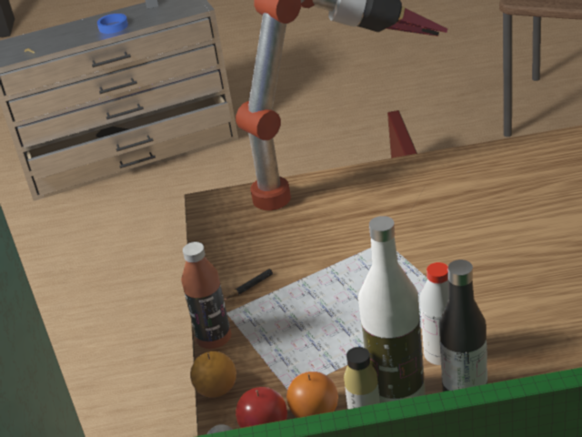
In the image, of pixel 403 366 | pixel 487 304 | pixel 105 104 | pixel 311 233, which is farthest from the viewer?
pixel 105 104

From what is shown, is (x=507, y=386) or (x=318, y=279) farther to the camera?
(x=318, y=279)

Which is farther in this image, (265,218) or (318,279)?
(265,218)

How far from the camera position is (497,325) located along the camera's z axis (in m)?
1.462

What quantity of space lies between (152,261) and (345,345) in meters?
1.544

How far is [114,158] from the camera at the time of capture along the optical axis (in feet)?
10.806

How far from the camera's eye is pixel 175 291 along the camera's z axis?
2805mm

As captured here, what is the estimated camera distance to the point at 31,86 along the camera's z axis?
3065 mm

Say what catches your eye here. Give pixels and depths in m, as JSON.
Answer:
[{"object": "bottle", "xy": [205, 299], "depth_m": 1.444}]

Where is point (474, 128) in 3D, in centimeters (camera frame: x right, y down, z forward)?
(60.6, -29.6, 329.6)

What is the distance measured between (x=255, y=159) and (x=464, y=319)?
0.608 meters

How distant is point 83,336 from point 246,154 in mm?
938

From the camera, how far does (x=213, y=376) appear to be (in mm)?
1381

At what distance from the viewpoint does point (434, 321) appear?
4.481 feet

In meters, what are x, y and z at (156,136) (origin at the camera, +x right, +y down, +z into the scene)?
(-0.437, -0.268, 3.247)

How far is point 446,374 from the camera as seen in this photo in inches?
51.31

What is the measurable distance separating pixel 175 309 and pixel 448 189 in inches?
46.85

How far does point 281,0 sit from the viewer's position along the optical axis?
1.593 meters
